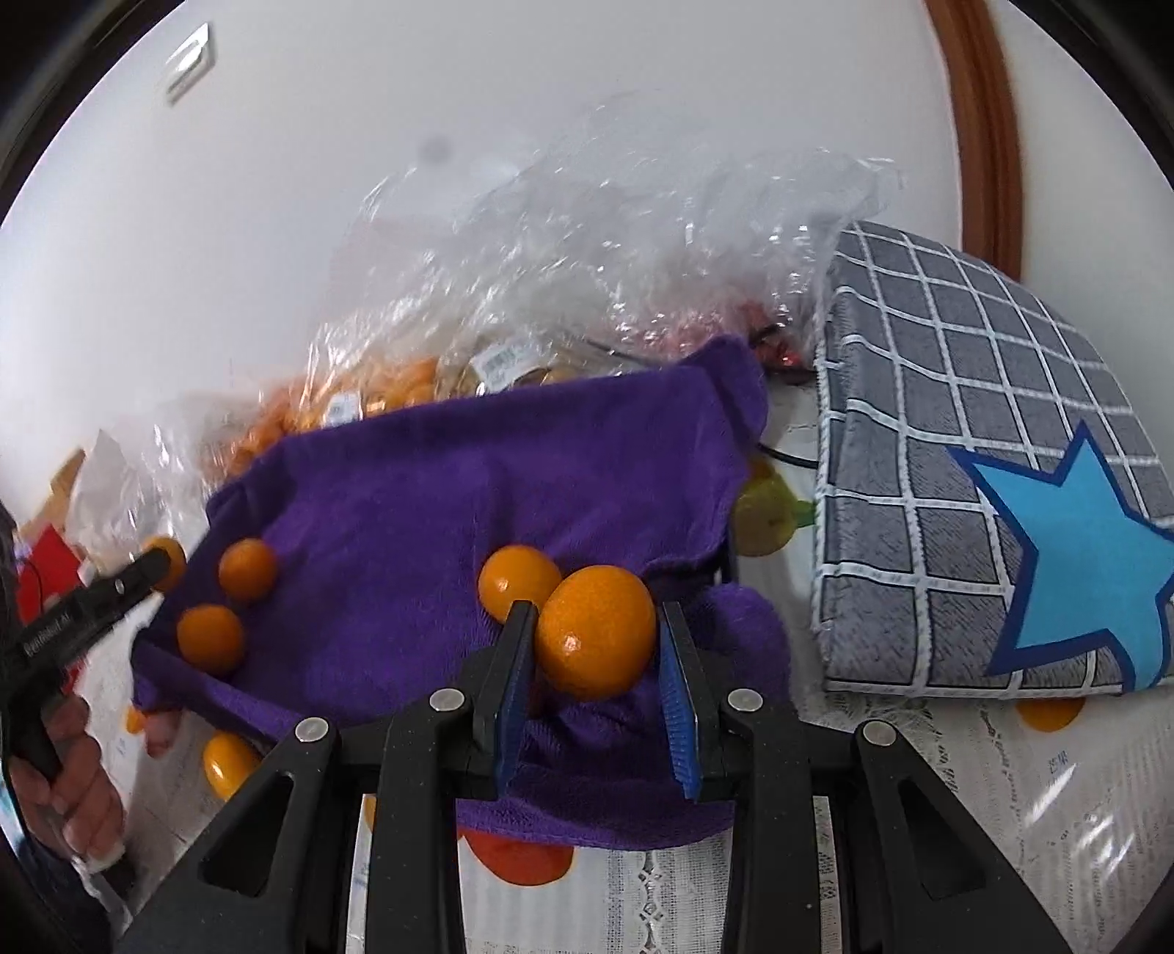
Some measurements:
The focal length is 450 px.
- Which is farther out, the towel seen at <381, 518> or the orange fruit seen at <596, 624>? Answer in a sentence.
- Given the towel seen at <381, 518> and the orange fruit seen at <596, 624>, the farther one from the lens is the towel.
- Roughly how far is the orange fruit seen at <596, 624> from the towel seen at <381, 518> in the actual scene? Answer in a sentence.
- The distance from the orange fruit seen at <596, 624> to the towel seen at <381, 518> is 19.7 cm.
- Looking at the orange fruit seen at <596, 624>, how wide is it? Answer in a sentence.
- The estimated width of the orange fruit seen at <596, 624> is 2.9 cm.
